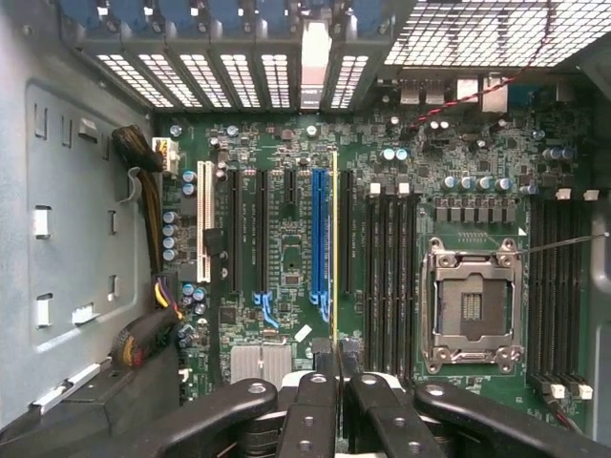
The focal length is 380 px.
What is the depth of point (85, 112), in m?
0.192
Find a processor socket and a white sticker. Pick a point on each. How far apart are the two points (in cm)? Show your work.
Processor socket: pixel (472, 288), depth ≈ 28.1 cm
White sticker: pixel (306, 329), depth ≈ 28.3 cm
Offset in the image plane ≈ 12.8 cm
Depth offset = 28.3 - 28.1 = 0.2 cm
Straight-line distance = √(offset in the image plane² + depth offset²) = √(12.8² + 0.2²) = 12.8 cm
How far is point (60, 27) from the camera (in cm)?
17.0
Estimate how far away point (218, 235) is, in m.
0.264
